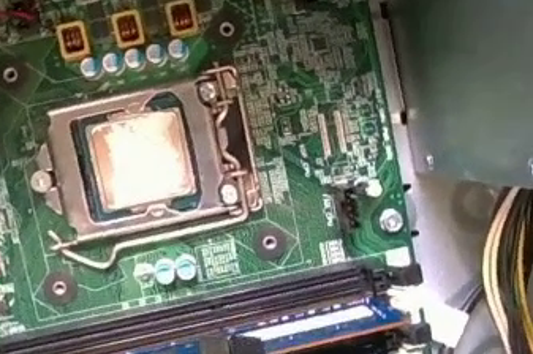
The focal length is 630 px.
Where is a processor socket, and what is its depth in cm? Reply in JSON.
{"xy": [149, 166], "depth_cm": 21.1}
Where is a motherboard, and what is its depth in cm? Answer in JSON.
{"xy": [57, 124], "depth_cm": 20.9}
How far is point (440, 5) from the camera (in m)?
0.18
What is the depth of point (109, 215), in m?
0.21
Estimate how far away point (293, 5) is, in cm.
21.3
